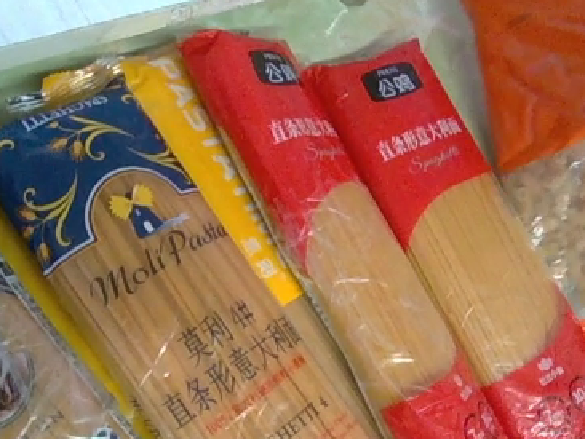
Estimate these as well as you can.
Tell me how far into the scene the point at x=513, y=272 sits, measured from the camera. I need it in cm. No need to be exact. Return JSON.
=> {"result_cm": 37}
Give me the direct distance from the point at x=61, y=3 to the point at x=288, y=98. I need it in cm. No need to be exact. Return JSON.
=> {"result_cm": 12}
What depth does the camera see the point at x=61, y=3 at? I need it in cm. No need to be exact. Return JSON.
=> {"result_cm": 28}
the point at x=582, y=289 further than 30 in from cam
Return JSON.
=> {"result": false}
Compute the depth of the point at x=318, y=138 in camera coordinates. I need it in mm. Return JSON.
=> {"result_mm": 336}
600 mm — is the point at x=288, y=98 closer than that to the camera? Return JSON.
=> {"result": true}
